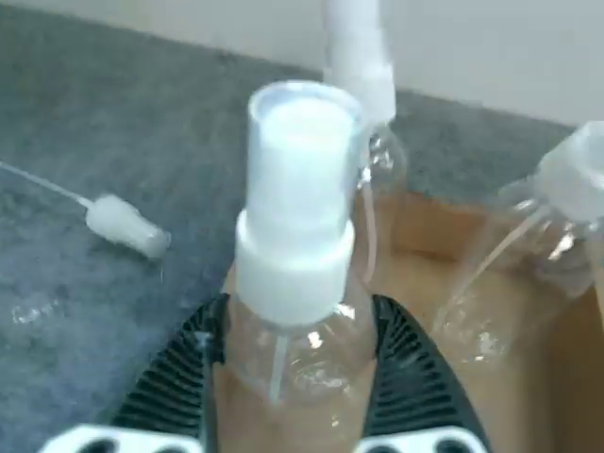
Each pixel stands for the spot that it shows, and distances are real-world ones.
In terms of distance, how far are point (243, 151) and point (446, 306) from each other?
159 mm

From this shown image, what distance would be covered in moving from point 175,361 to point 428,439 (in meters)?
0.054

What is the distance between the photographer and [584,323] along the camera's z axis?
0.578 ft

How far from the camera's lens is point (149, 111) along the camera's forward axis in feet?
0.995

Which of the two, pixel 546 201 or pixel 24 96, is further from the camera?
pixel 24 96

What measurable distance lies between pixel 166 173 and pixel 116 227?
0.191 feet

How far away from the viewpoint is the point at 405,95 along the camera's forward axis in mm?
319

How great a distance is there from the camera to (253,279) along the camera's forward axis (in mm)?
96

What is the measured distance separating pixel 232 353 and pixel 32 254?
178 millimetres

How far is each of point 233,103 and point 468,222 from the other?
0.191 metres

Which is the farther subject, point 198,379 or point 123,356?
point 123,356

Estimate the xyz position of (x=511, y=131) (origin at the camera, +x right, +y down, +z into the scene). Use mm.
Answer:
(137, -66, 294)

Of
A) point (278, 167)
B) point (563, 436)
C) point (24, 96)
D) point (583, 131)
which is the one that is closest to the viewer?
point (278, 167)

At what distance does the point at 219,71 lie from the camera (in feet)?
1.099

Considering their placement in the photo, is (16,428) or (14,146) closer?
(16,428)

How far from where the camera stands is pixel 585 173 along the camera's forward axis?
10.7cm

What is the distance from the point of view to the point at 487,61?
29.3cm

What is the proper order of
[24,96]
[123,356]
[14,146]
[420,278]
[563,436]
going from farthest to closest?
1. [24,96]
2. [14,146]
3. [420,278]
4. [123,356]
5. [563,436]

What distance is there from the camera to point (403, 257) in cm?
23.0

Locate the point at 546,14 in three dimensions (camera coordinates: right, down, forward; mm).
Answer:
(143, -130, 260)

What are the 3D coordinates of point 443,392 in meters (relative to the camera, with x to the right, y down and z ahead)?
(0.026, 0.033, 0.086)

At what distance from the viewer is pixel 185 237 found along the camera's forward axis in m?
0.238

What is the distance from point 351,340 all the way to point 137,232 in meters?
0.154
